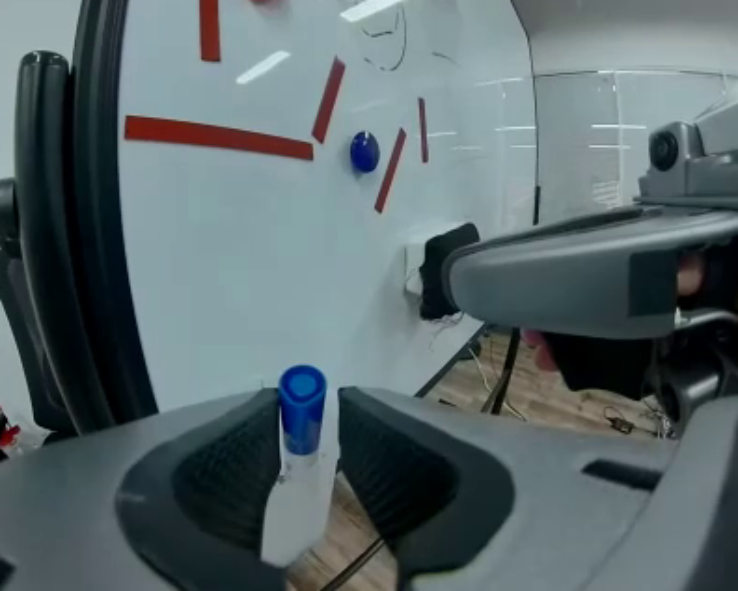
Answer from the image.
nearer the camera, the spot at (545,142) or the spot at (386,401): the spot at (386,401)
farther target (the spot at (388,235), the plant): no plant in view
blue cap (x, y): (302,407)
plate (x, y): no plate in this image
